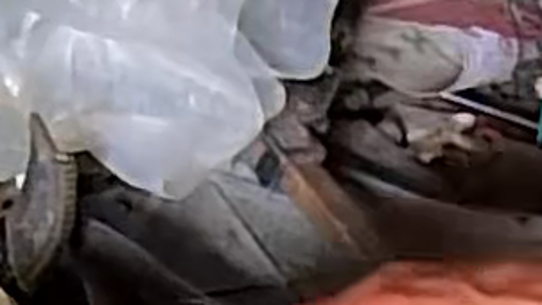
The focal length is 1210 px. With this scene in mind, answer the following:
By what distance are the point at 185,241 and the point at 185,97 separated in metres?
0.097

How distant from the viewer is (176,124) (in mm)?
520

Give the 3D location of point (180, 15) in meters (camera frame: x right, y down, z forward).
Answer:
(-0.035, -0.053, 0.463)

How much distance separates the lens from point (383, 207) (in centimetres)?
58.8

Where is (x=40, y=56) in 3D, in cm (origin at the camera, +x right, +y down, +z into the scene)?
(-10.9, -4.5, 56.8)

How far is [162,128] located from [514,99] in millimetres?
283

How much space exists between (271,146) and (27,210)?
0.116 metres

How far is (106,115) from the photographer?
0.531 m

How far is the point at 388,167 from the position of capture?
0.657m

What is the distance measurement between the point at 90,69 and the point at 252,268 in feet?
0.424

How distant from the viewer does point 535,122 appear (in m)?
0.716

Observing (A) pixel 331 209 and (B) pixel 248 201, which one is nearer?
(A) pixel 331 209

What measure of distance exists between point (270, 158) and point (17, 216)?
11.8 cm

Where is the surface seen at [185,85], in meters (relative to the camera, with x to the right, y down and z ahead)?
(-0.036, -0.028, 0.511)

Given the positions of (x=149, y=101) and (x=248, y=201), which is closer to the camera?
(x=149, y=101)

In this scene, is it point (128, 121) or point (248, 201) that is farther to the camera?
point (248, 201)

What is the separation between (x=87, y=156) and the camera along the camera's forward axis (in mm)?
520

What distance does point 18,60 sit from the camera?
0.577m

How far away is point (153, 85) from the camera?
0.517 meters

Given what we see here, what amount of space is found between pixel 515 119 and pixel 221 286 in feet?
0.771

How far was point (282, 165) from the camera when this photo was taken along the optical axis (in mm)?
553
